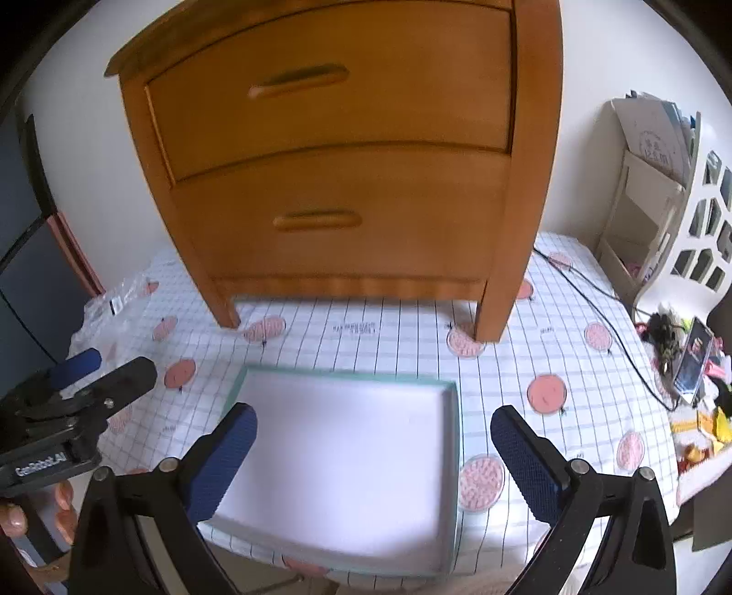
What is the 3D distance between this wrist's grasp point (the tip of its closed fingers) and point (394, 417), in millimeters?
221

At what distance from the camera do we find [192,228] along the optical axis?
299mm

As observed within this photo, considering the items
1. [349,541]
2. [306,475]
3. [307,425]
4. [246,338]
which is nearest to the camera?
[349,541]

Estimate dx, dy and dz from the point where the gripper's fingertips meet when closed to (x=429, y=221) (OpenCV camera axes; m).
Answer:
(0.057, -0.138, 0.136)

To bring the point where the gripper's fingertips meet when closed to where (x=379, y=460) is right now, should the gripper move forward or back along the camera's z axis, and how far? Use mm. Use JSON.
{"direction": "forward", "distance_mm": 169}

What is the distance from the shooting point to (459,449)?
10.76 inches

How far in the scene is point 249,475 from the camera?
28.6 centimetres

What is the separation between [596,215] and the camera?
0.527 metres

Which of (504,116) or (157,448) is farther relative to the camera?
(157,448)

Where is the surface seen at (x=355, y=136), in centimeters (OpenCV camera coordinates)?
(-1.5, -17.2, 21.7)

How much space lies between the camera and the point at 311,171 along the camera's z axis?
0.240 metres

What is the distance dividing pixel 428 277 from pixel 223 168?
0.272 m

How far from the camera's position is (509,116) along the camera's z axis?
17.7 cm

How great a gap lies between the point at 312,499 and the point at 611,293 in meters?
0.664

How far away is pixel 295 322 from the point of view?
45.4 centimetres

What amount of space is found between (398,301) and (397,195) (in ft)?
0.781

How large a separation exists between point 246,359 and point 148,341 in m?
0.279

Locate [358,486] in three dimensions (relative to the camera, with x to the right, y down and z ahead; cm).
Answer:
(-1.4, 18.5, 27.8)

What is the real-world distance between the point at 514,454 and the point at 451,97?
25.9 centimetres

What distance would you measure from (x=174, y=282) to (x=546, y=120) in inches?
30.64

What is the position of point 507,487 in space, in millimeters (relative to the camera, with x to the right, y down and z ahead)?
(156, 189, 254)

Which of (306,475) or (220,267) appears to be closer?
(306,475)

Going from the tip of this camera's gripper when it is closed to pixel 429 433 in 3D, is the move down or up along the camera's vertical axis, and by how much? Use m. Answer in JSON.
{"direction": "down", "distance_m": 0.097}

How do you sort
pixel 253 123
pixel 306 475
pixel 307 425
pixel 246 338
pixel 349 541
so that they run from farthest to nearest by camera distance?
pixel 246 338
pixel 307 425
pixel 306 475
pixel 349 541
pixel 253 123

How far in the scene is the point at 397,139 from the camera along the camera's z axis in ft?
0.708

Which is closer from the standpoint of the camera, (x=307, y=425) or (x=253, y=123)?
(x=253, y=123)

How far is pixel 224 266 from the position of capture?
1.130 feet
